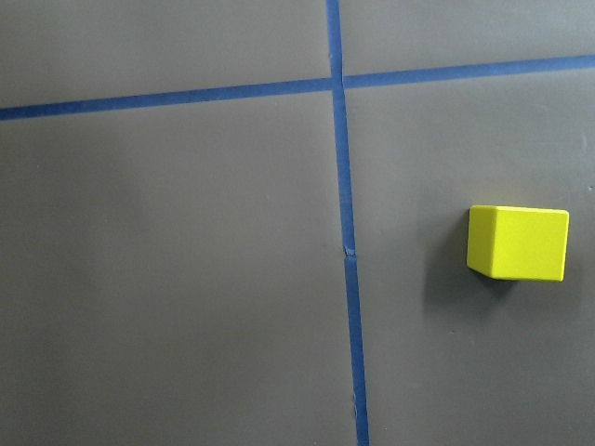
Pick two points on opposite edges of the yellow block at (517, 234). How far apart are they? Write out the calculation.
True size ≈ 4.8 cm
Opposite edges: (515, 279), (519, 207)
Size in pixels = √((519 − 515)² + (279 − 207)²) = 72 px
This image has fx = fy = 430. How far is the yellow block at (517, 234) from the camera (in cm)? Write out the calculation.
Depth = focal length × true size / size in pixels = 430 × 4.8 / 72 = 28.7 cm
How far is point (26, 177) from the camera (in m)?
0.35
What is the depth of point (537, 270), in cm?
29.0
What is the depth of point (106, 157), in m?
0.35
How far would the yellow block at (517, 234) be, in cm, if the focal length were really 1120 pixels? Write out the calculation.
Depth = focal length × true size / size in pixels = 1120 × 4.8 / 72 = 74.7 cm
